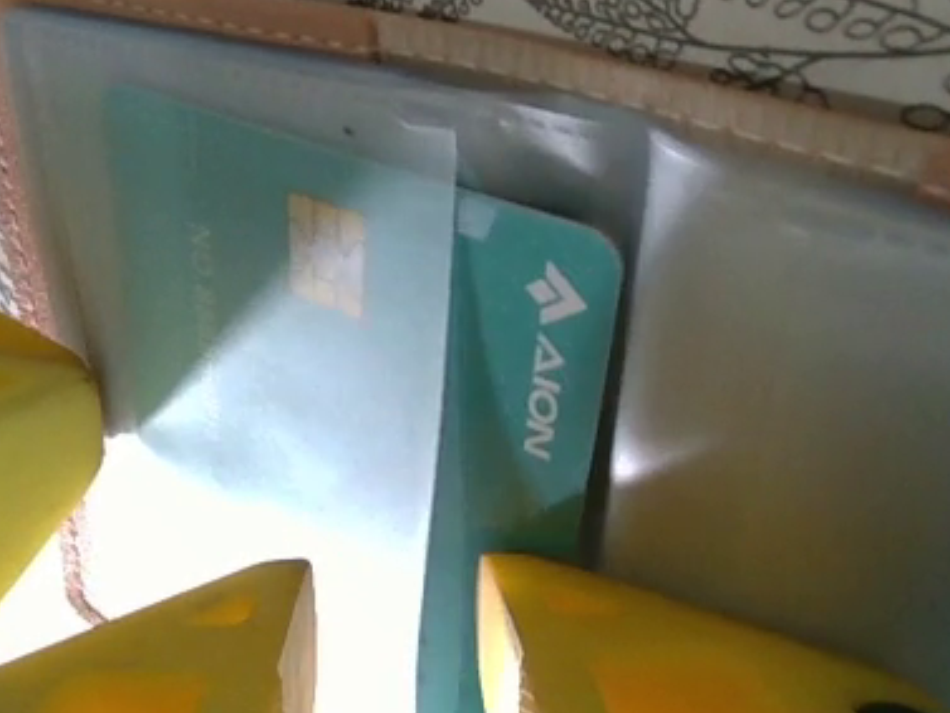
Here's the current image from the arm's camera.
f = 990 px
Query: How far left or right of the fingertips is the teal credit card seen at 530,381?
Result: right 10 millimeters
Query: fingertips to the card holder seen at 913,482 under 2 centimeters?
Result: no
